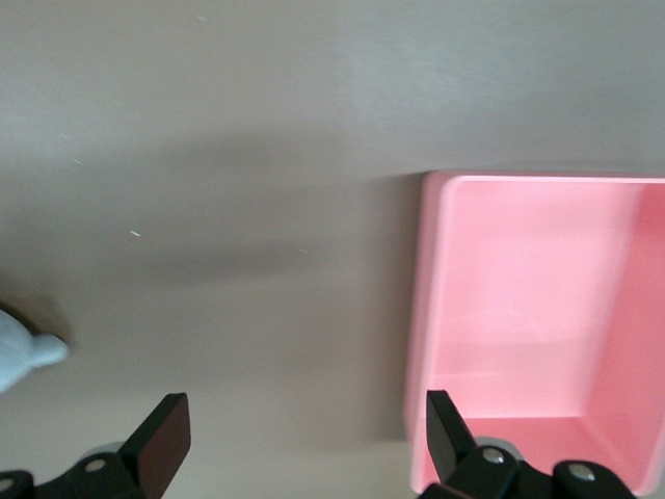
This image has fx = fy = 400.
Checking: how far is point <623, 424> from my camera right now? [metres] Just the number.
0.428

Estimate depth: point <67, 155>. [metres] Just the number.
0.383

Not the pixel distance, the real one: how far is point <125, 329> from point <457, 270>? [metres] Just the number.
0.372

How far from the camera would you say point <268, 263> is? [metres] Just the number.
0.424

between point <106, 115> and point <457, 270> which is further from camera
point <457, 270>

